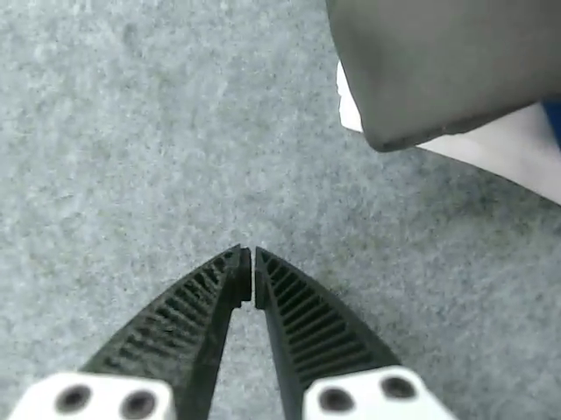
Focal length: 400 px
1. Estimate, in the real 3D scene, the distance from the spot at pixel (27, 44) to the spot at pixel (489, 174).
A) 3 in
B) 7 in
B)
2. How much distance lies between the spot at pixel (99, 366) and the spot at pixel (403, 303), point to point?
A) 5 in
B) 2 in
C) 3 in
C)
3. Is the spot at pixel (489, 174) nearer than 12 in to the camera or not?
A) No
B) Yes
B)
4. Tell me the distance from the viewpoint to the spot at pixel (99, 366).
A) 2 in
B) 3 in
B)
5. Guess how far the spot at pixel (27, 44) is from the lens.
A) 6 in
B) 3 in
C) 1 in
A)
